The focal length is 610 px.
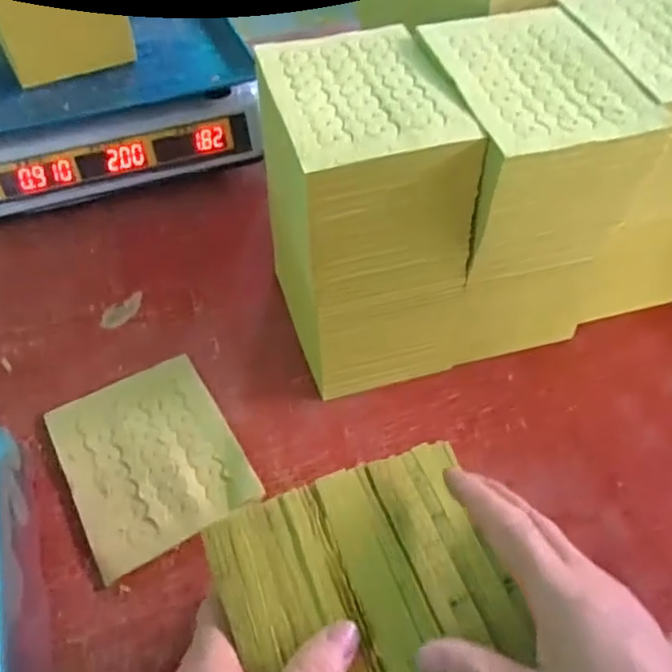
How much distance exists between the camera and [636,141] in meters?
0.379

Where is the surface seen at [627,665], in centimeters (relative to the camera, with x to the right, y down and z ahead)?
(11.5, 13.0, 24.0)

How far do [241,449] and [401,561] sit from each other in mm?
197

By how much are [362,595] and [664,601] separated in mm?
243

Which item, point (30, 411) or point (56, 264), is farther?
point (56, 264)

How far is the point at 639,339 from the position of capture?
54.8 centimetres

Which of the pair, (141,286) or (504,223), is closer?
(504,223)

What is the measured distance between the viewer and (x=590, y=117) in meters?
0.388

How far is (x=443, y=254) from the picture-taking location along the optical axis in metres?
0.441

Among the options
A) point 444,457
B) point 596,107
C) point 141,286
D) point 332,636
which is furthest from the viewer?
point 141,286

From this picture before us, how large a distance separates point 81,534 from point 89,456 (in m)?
0.060

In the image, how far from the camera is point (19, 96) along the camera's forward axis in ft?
2.012

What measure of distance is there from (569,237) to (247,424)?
29.0cm

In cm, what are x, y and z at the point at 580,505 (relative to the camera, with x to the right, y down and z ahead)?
(18.5, 12.8, 46.0)

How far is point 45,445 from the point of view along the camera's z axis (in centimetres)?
48.0

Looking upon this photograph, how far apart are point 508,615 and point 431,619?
3.8cm

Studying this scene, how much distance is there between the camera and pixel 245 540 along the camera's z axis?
12.84 inches

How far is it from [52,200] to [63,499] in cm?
32.1

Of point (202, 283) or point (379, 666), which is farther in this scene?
point (202, 283)

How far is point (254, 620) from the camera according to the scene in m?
0.301

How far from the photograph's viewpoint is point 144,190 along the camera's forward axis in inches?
26.55

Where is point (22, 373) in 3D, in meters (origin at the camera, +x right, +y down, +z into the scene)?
(-0.272, 0.033, 0.527)

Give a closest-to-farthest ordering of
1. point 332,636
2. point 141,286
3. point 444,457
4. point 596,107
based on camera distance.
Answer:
point 332,636
point 444,457
point 596,107
point 141,286
